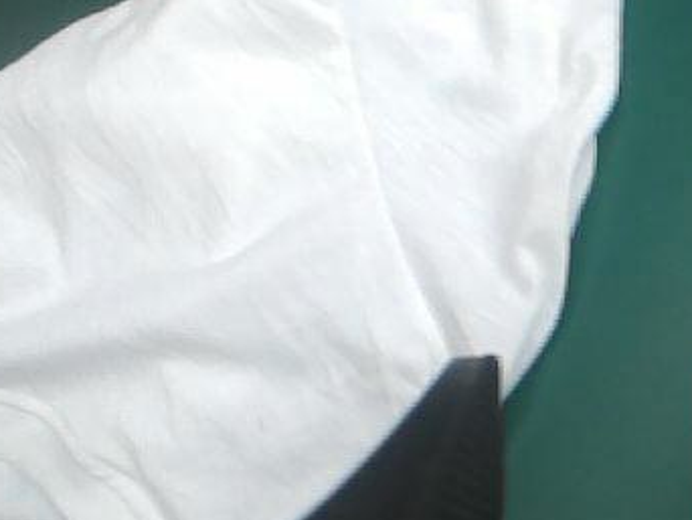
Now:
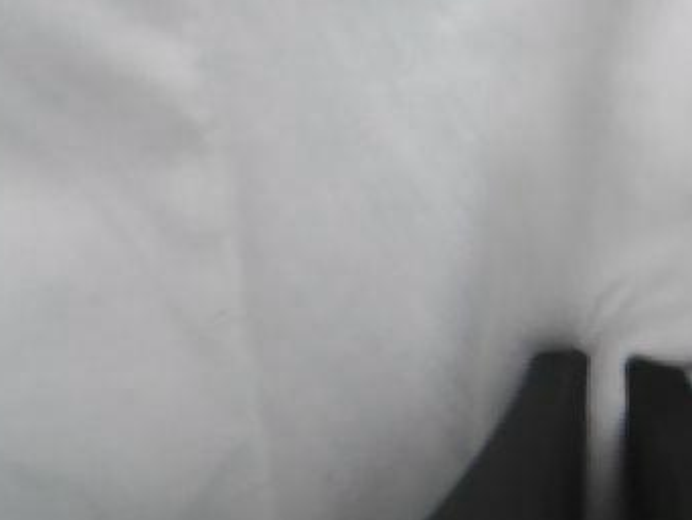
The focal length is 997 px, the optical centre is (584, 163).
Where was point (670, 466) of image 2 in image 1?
on the gripper
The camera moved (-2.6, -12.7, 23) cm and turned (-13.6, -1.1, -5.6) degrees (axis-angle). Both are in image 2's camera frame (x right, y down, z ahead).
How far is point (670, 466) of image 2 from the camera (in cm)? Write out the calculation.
Match in image 1: it moves with the camera, so can't triangulate
Depth by eye ≈ 9.1 cm
